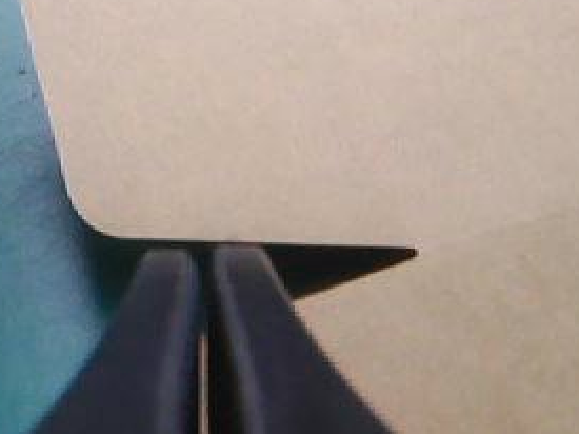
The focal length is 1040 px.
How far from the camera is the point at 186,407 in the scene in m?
0.093

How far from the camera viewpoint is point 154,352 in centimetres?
9.4

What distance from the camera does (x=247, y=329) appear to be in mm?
99

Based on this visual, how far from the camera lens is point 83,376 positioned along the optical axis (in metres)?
0.091

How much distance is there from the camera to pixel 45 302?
36.0 cm

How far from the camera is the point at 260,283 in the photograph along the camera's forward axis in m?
0.107

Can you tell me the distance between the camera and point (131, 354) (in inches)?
3.67

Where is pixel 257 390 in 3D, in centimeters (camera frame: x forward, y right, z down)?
(8.9, -0.3, 1.4)

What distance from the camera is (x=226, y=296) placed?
0.106 metres

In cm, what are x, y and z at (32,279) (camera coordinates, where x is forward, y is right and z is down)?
(36.3, -8.9, 2.2)

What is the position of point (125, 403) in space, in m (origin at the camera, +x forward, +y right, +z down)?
(0.086, -0.013, 0.015)

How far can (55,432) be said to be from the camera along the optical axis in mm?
82
